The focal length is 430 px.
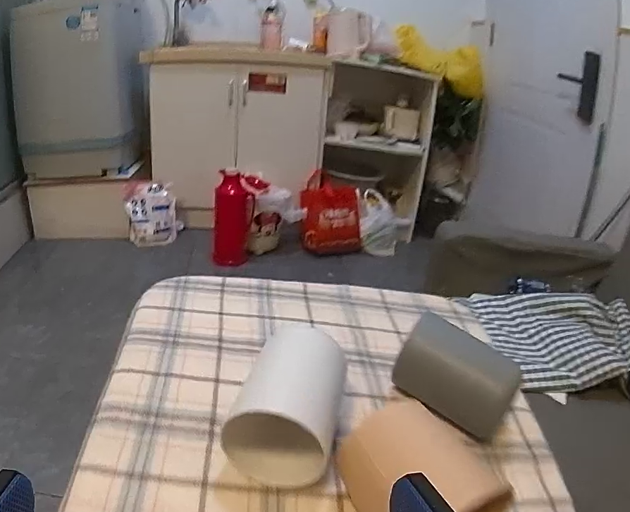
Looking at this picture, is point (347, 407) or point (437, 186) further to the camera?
point (437, 186)

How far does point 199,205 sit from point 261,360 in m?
1.608

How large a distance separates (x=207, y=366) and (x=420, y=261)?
1.643 m

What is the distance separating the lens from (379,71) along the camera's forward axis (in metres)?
1.852

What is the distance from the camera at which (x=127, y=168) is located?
166.5cm

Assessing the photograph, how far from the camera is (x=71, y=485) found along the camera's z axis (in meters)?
0.221

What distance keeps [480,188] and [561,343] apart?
52.80 inches

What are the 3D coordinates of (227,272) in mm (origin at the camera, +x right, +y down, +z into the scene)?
(-316, 59, 1547)

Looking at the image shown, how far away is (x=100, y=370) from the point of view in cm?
98.8

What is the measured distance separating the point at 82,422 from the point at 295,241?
1192 millimetres

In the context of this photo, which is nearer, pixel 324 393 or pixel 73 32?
pixel 324 393

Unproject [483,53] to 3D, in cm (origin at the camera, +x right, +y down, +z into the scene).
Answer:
(87.4, -102.4, 187.9)

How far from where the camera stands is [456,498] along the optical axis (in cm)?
18.1

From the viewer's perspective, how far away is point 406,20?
6.244 feet

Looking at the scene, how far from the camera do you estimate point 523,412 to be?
0.365 meters

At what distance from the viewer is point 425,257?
194.8cm

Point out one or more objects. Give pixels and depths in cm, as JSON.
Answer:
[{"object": "white cup", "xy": [287, 409], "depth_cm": 23.6}, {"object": "red flask", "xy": [231, 218], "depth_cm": 151.6}, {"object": "grey cup", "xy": [456, 374], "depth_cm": 32.1}, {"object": "tan cup", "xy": [421, 439], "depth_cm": 22.2}]

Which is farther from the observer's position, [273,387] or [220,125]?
[220,125]
